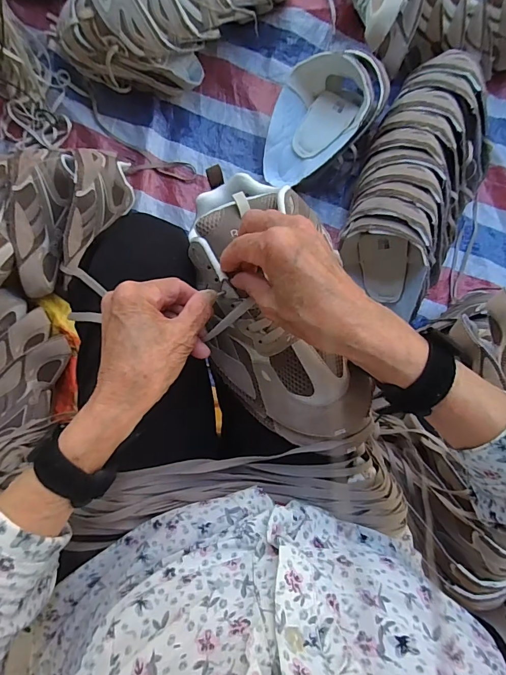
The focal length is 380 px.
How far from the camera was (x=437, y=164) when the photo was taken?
67.5 cm

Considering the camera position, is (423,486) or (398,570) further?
(423,486)

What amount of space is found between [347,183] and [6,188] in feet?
2.10

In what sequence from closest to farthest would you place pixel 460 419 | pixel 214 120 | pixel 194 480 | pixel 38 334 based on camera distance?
1. pixel 460 419
2. pixel 194 480
3. pixel 38 334
4. pixel 214 120

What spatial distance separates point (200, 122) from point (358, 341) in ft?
2.48

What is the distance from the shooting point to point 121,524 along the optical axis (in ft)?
1.08

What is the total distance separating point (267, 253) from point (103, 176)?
20.30 inches

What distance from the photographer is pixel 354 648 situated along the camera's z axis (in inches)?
8.21

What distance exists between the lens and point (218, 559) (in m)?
0.28

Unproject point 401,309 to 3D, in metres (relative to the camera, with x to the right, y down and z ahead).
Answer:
(0.297, -0.056, 0.757)

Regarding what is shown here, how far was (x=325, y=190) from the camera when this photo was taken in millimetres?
826

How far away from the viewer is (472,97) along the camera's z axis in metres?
0.70

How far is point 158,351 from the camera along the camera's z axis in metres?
0.27

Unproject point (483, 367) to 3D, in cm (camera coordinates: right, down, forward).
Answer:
(34.6, 4.6, 56.8)

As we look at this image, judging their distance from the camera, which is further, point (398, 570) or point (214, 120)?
point (214, 120)

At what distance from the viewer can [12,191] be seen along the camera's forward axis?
61.2cm

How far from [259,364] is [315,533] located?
0.480ft

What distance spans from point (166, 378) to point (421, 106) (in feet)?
2.41

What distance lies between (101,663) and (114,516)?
0.12 metres

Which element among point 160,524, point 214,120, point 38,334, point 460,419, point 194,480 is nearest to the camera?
point 460,419

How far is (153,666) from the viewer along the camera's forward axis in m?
0.21

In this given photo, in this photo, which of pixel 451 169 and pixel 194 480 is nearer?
pixel 194 480

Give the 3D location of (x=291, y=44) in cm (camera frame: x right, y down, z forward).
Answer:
(8.5, -64.6, 83.2)
